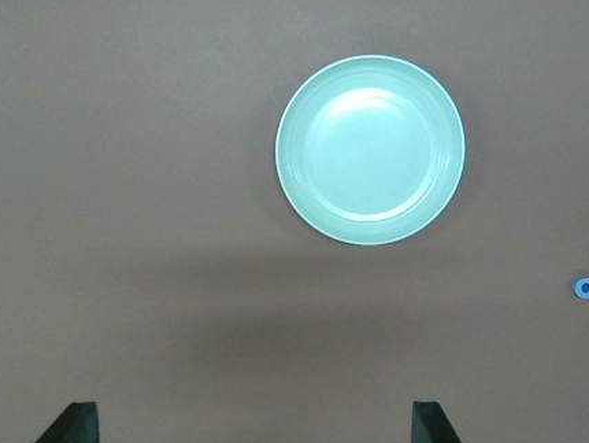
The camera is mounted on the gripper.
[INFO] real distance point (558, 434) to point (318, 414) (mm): 285
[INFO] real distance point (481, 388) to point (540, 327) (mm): 98
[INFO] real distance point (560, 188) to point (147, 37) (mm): 478
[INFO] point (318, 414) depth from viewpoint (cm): 62.7
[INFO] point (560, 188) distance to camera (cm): 58.5
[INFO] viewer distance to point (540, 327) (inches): 24.0
